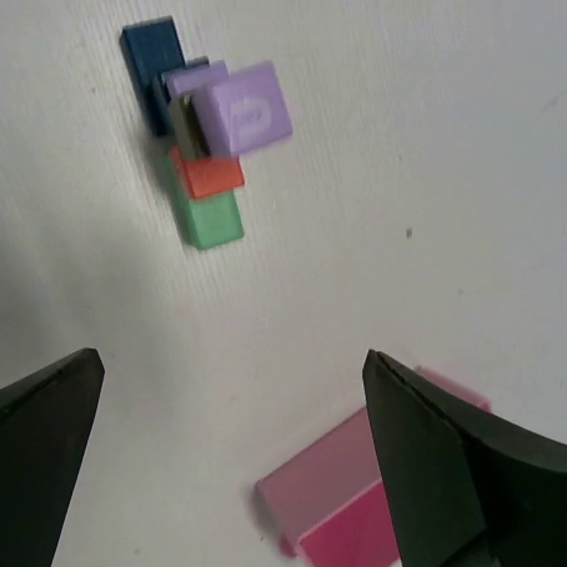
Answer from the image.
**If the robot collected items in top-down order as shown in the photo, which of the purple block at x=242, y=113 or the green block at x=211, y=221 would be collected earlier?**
the purple block

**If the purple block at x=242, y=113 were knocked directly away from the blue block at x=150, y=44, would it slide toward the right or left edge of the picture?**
right

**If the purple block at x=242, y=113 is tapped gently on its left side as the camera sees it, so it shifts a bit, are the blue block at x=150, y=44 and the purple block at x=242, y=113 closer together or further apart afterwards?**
further apart

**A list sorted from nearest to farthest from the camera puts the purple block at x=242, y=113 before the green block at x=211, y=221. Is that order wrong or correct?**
correct

